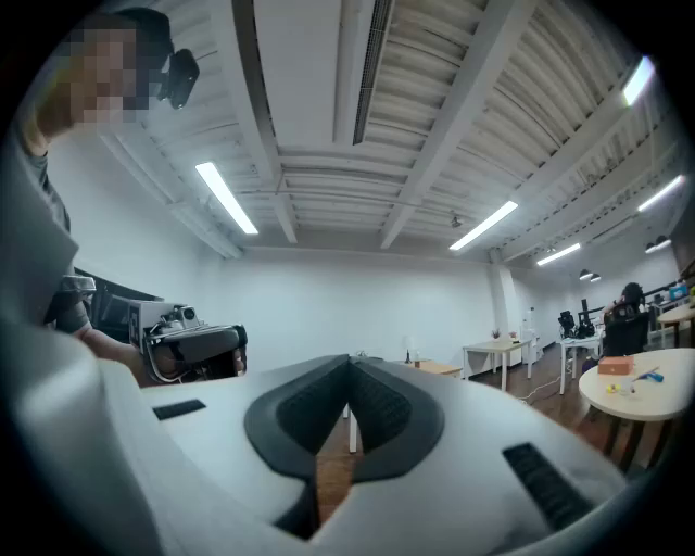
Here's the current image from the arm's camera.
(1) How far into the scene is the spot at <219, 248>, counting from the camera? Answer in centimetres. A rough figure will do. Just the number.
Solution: 242
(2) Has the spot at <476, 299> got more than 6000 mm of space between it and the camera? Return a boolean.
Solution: false
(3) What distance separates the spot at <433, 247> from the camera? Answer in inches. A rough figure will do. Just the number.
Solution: 125
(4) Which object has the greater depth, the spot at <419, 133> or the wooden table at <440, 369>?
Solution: wooden table at <440, 369>
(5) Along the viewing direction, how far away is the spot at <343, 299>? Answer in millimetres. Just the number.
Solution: 2816
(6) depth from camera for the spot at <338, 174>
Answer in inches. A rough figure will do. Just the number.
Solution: 70
